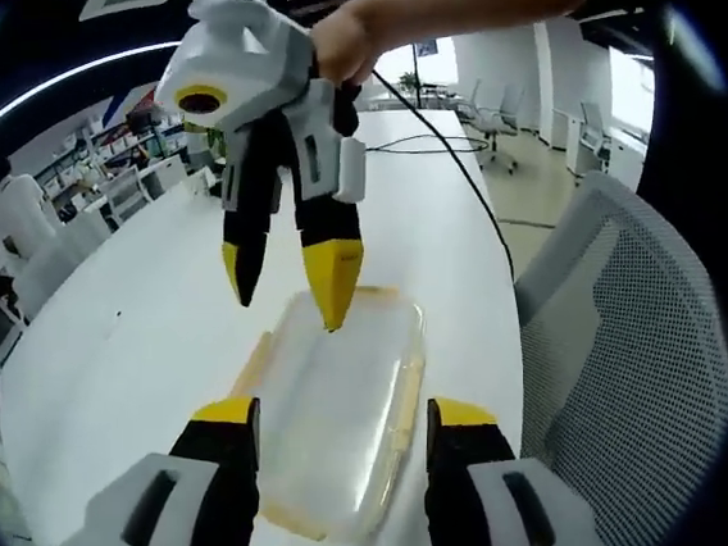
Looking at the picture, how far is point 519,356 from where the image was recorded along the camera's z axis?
22.2cm

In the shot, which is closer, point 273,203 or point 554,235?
point 273,203

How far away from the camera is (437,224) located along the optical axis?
0.41 m

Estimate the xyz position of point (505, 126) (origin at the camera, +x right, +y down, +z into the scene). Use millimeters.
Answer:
(1533, -1546, 2291)

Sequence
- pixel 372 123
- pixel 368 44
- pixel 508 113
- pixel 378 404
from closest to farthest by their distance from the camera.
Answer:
pixel 368 44, pixel 378 404, pixel 372 123, pixel 508 113

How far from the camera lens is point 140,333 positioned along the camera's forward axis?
290mm

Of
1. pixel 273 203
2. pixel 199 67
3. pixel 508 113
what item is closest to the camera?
pixel 199 67

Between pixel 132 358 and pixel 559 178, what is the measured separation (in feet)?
12.23

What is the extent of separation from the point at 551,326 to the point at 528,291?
55 mm

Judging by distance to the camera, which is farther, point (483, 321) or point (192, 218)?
point (192, 218)

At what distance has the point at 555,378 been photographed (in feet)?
0.66

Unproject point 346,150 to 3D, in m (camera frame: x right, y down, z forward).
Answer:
(-0.007, -0.055, 0.112)

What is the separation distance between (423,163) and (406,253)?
1.251 feet

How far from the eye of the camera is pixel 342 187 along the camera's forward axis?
0.377 ft

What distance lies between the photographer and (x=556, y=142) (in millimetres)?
3227

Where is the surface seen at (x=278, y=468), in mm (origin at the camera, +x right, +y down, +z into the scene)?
(-65, 157, 168)

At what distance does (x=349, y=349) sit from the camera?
0.841ft

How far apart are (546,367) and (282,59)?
1.055 ft

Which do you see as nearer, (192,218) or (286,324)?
(286,324)

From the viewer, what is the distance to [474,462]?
0.06 m

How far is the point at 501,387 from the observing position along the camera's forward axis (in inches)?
7.95

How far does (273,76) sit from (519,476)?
169 mm

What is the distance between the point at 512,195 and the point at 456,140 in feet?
5.91
